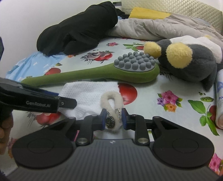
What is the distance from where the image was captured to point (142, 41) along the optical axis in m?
0.46

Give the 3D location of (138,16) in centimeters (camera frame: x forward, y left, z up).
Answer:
(120.7, -36.3, 101.1)

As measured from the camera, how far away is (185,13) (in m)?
0.98

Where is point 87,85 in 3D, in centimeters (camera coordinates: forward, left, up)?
(19.1, 4.9, 0.2)

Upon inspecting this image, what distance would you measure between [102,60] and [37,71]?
283 millimetres

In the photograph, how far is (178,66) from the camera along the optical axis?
0.536 feet

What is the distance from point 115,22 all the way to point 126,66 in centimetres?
39.0

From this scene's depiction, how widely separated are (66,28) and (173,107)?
501mm

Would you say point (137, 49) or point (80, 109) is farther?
point (137, 49)

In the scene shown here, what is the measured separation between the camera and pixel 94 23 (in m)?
0.41

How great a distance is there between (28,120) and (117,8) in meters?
1.88

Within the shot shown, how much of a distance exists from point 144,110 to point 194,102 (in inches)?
4.92

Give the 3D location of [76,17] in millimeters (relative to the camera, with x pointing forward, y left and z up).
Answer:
(385, 175, 322)

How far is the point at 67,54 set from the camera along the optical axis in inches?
15.61

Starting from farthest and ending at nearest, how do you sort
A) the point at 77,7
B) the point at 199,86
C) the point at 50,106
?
1. the point at 77,7
2. the point at 199,86
3. the point at 50,106

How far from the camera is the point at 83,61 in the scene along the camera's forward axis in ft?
1.15

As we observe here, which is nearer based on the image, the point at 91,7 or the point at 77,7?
the point at 91,7

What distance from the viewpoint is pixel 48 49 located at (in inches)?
17.40

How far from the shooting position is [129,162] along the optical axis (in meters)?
0.04

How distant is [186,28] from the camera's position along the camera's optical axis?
35.7cm

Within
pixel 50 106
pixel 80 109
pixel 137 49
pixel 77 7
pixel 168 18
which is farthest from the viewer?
pixel 77 7

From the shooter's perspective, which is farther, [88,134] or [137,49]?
[137,49]

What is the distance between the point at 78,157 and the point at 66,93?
16.2 cm
